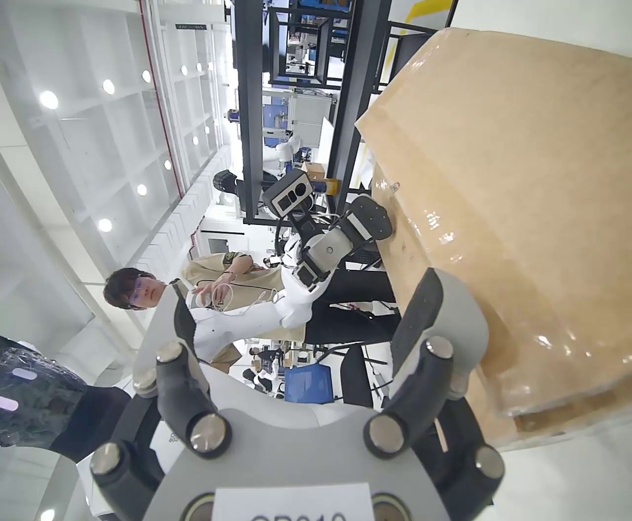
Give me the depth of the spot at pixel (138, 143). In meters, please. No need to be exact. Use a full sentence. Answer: Seen from the camera, the spot at pixel (138, 143) lies at a depth of 4.23 m.
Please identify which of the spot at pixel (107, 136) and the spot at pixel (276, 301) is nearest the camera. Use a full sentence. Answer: Between the spot at pixel (107, 136) and the spot at pixel (276, 301), the one closer to the camera is the spot at pixel (276, 301).
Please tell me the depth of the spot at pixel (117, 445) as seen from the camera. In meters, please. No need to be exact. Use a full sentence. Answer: Along the camera's viewing axis, the spot at pixel (117, 445) is 0.06 m out.
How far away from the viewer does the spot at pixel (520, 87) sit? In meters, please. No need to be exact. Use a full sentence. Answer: The camera is separated from the spot at pixel (520, 87) by 0.13 m.
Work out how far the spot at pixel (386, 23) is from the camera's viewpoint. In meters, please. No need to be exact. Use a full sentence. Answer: The z-distance from the camera to the spot at pixel (386, 23) is 0.55 m.
